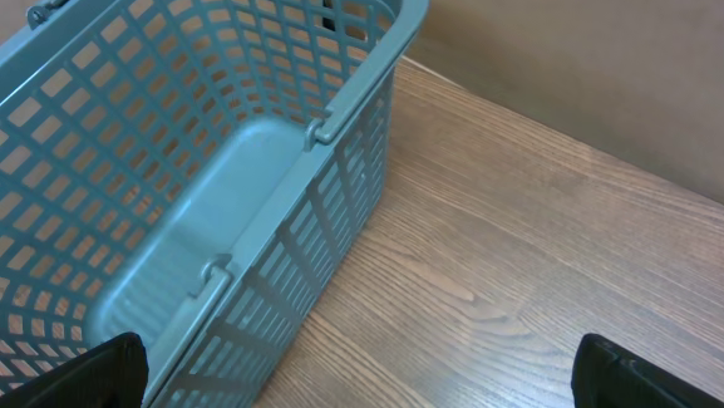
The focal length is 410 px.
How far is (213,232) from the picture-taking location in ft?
1.679

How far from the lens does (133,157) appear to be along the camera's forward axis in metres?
0.445

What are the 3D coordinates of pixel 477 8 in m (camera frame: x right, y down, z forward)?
(0.148, -0.251, 0.530)

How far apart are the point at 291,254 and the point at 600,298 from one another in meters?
0.351

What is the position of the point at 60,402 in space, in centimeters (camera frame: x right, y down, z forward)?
(-5.2, 3.4, 6.8)

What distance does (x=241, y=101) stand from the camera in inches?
21.36

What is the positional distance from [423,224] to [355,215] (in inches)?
4.83

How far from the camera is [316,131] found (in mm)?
238

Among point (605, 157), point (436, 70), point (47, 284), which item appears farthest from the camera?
point (436, 70)

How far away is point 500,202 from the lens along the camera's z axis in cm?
51.3

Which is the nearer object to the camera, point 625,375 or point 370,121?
point 625,375

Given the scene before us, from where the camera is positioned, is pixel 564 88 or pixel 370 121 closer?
pixel 370 121

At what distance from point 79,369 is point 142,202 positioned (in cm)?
45.5

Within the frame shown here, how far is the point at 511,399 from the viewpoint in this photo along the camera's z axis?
40.7 cm

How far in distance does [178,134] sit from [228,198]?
100 mm

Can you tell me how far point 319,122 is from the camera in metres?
0.239

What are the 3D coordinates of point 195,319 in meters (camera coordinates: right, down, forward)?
(-0.080, 0.056, 0.192)

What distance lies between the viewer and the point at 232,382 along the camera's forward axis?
32.0cm

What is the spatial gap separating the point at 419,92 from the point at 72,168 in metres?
0.451

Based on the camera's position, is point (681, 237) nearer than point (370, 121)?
No

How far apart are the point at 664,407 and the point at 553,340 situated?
1.351 ft

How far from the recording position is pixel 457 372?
425 mm

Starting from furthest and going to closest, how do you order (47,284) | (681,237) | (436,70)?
1. (436,70)
2. (681,237)
3. (47,284)
